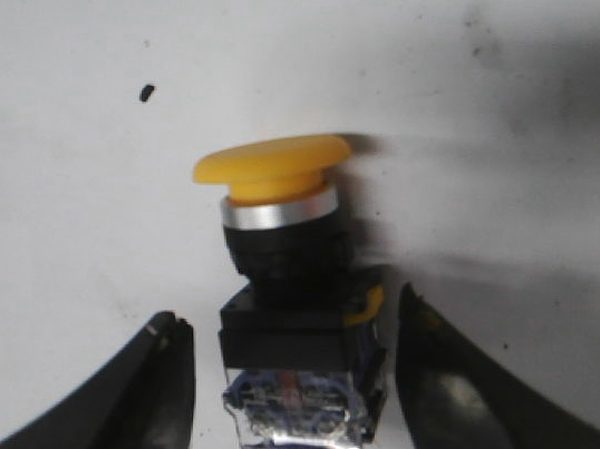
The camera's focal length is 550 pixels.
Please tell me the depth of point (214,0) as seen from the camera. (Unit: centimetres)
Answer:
Approximately 14.8 centimetres.
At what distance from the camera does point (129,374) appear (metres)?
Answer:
Point (129,374) sits about 0.087 metres away.
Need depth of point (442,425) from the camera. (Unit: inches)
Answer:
Estimated at 3.5 inches.
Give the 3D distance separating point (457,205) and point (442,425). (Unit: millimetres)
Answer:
Looks like 63 millimetres.
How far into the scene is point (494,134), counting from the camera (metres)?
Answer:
It's 0.132 metres away.
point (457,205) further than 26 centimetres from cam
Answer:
no
